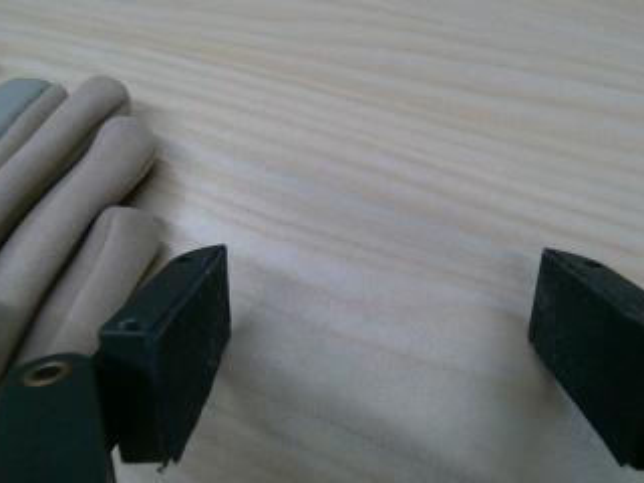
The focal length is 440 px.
### In this picture, how far from the camera is the point at column 403, row 363? Roughly is fine. Write numbers in words.
Ten centimetres.

### Is the point at column 365, row 308 or is the point at column 337, row 168 the farther one from the camera?
The point at column 337, row 168.

### Is the point at column 232, row 83 more than 7 centimetres from where the picture was taken? (yes/no)
Yes.

### If I'm looking through this camera, how far away is the point at column 292, row 246? Roughly is fine. Write numbers in words.
Twelve centimetres.

### Estimate the true distance between the point at column 131, row 153 and the point at column 232, row 83. Roughly is fine. Write numbers in words.
Five centimetres.

### How much distance lies between the point at column 292, row 246 and the point at column 359, row 174, point to point? Roughly is fine. Write numbers in words.
Three centimetres.

### Please report the distance between the lens and the point at column 359, row 174. Roughly is fine. Write numbers in words.
Thirteen centimetres.

### Estimate how far the point at column 337, row 168 lies from the point at column 403, row 363 in the physical scene. Roughly is fine. Write numbers in words.
Six centimetres.

